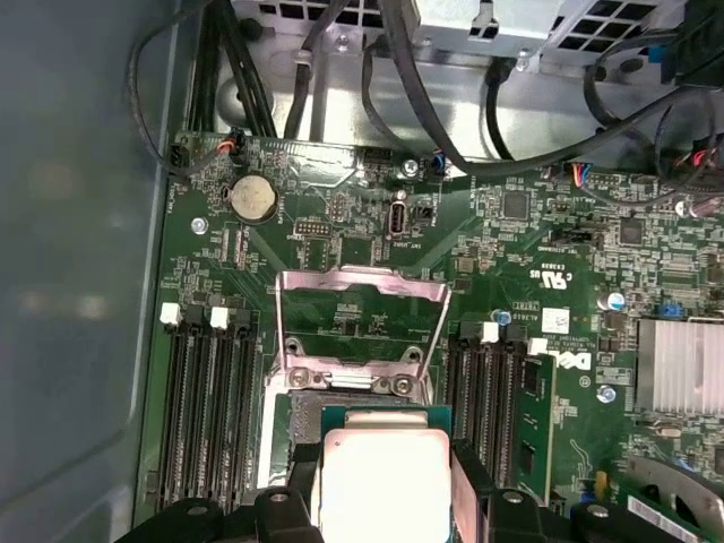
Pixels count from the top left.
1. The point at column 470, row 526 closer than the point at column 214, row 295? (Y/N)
Y
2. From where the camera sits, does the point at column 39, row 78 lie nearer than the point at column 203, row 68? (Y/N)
Y
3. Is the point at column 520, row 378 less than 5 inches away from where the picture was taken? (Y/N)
N
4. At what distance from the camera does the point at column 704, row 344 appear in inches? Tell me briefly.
It's about 8.0 inches away.
